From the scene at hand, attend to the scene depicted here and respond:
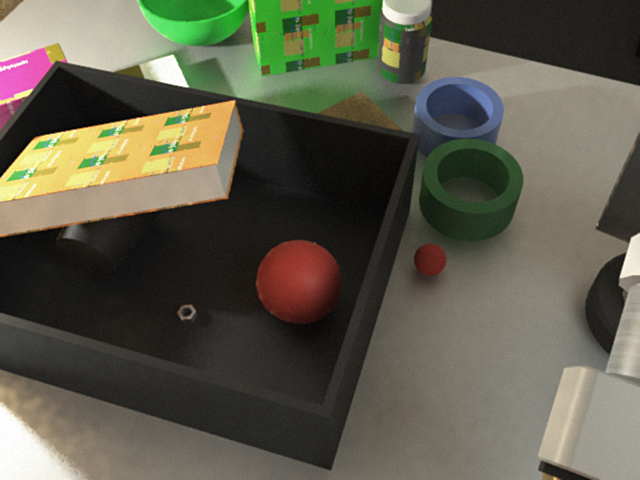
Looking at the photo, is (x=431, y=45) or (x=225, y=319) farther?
(x=431, y=45)

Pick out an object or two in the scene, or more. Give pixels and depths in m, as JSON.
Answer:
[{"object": "jar", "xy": [404, 39], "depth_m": 0.840}]

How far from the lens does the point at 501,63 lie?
36.31 inches

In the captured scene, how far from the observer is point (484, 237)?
75.3cm

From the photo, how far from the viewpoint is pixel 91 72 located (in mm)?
749

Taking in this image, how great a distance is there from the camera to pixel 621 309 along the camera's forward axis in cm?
66.3

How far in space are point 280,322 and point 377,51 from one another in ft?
1.36

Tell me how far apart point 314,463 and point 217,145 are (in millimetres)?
287

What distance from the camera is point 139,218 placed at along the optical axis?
2.335ft

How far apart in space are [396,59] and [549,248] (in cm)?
29.9

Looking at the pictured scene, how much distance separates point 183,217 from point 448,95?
1.132 feet

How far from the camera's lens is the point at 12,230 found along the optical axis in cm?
60.9

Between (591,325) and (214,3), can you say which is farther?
(214,3)

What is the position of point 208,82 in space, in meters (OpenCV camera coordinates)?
(-0.144, -0.204, 0.914)

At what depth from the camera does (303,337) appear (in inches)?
27.13

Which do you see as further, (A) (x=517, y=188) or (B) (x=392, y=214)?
(A) (x=517, y=188)

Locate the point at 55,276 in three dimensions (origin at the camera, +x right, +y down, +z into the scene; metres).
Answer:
(-0.276, 0.038, 0.738)

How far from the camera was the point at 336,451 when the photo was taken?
621 millimetres
